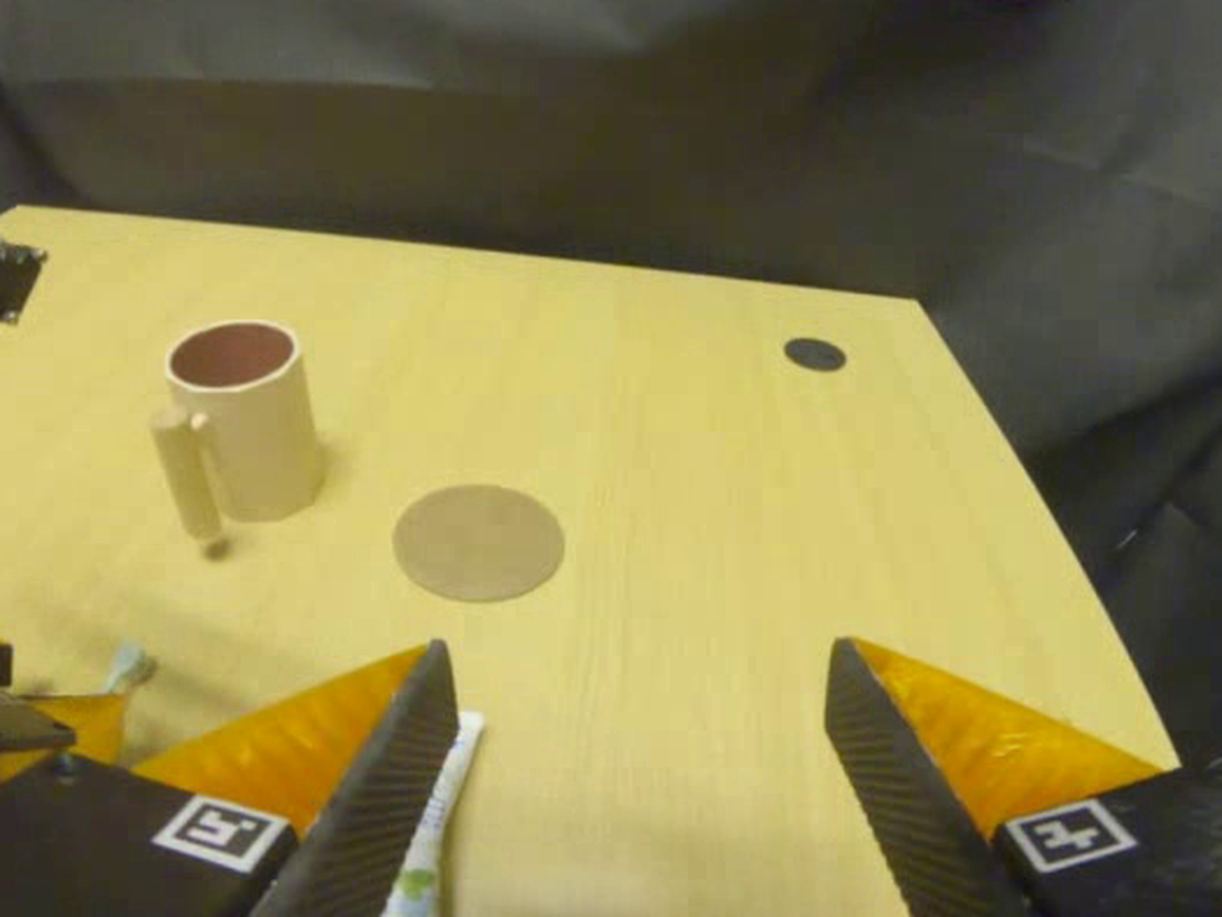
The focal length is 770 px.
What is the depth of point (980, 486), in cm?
46.1
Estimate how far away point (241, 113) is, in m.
0.709
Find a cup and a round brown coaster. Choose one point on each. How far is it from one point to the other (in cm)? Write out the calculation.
Cup: pixel (232, 432), depth ~ 33.9 cm
Round brown coaster: pixel (479, 542), depth ~ 38.2 cm
Difference in the image plane ~ 13.4 cm
Depth difference = 38.2 - 33.9 = 4.3 cm
Total distance = sqrt(difference in the image plane**2 + depth difference**2) = sqrt(13.4**2 + 4.3**2) = 14.1 cm
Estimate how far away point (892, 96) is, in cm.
60.3
